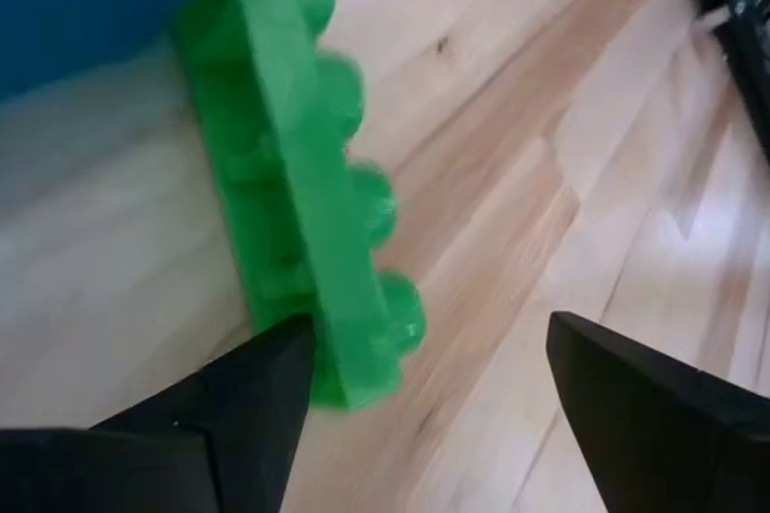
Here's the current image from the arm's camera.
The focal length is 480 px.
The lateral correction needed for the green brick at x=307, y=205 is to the left.
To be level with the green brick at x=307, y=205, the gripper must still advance 0.6cm.
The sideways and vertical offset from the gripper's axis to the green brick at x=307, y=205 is 3.0cm left and 2.9cm up.
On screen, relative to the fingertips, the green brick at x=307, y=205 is higher.
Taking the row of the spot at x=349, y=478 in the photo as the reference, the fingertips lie above it.
